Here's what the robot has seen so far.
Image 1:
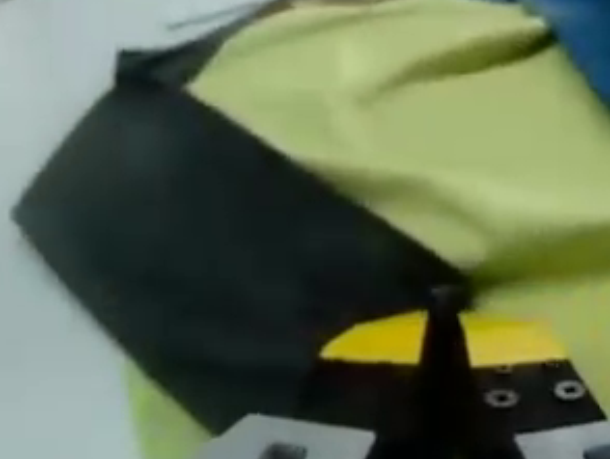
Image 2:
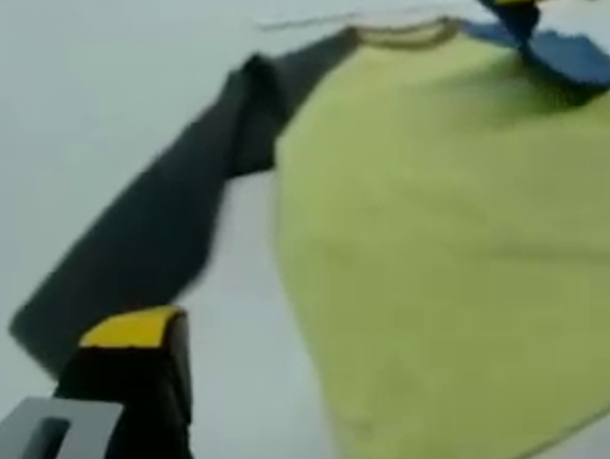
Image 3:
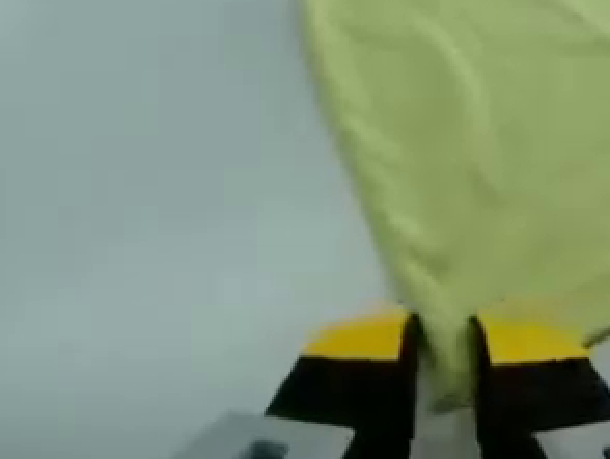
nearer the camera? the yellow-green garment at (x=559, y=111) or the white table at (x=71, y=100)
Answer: Of the yellow-green garment at (x=559, y=111) and the white table at (x=71, y=100), the one in front from the camera's view is the yellow-green garment.
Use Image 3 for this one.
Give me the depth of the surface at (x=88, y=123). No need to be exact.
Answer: The camera is separated from the surface at (x=88, y=123) by 18 cm.
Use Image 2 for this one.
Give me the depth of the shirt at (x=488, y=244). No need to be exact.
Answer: From the lens, the shirt at (x=488, y=244) is about 26 cm away.
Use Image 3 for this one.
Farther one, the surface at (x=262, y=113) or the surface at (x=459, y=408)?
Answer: Between the surface at (x=262, y=113) and the surface at (x=459, y=408), the object deeper in the scene is the surface at (x=262, y=113).
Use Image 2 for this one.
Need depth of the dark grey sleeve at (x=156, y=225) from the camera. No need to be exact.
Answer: The camera is separated from the dark grey sleeve at (x=156, y=225) by 30 cm.
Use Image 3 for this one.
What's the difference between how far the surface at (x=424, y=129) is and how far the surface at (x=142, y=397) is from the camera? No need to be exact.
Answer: Compared with the surface at (x=142, y=397), the surface at (x=424, y=129) is farther from the lens by 3 cm.
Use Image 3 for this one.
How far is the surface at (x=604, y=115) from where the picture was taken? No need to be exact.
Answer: The surface at (x=604, y=115) is at a depth of 14 cm.
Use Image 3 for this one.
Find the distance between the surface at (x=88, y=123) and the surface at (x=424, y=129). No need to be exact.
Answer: The distance from the surface at (x=88, y=123) to the surface at (x=424, y=129) is 15 cm.
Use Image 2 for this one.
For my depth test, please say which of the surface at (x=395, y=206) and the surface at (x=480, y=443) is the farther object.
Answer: Between the surface at (x=480, y=443) and the surface at (x=395, y=206), the one that lies farther from the camera is the surface at (x=395, y=206).
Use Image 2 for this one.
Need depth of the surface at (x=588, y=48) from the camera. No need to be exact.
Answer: The distance from the camera to the surface at (x=588, y=48) comes out to 41 cm.
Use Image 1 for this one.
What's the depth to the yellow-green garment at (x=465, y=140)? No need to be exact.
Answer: The camera sees the yellow-green garment at (x=465, y=140) at a depth of 18 cm.
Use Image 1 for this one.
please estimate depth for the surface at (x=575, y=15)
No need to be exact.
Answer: The estimated depth of the surface at (x=575, y=15) from the camera is 20 cm.
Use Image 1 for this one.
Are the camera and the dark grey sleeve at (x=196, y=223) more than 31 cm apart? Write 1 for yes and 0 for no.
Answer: 0
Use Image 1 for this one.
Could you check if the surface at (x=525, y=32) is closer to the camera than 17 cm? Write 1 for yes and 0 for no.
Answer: 0
